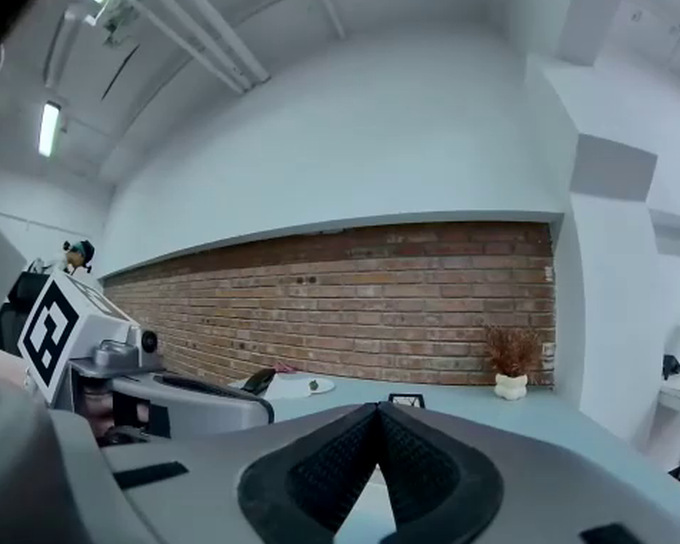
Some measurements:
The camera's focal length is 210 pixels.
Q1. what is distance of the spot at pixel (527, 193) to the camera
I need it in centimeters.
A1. Close to 62.0 centimeters.

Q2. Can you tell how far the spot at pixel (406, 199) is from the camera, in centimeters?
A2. It's roughly 80.8 centimeters from the lens.

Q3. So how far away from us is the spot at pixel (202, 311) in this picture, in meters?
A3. Looks like 1.391 meters.

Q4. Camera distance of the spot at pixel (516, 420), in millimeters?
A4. It's 375 millimeters away.

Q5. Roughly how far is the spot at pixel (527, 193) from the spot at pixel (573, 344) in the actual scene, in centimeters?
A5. About 59.2 centimeters apart.

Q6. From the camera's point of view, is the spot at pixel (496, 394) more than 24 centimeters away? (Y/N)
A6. Y

